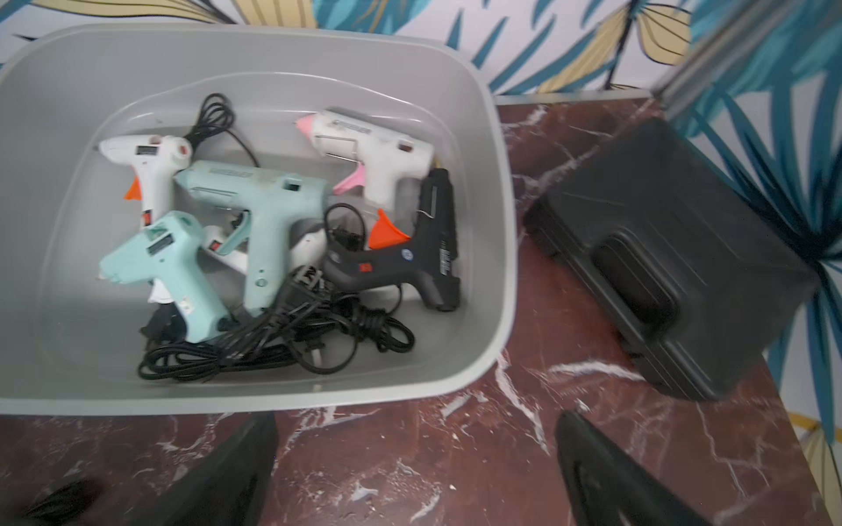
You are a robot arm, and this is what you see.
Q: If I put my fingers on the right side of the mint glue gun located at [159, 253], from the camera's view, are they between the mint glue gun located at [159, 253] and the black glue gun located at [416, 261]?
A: yes
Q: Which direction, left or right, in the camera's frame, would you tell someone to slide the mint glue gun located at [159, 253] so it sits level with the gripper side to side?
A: right
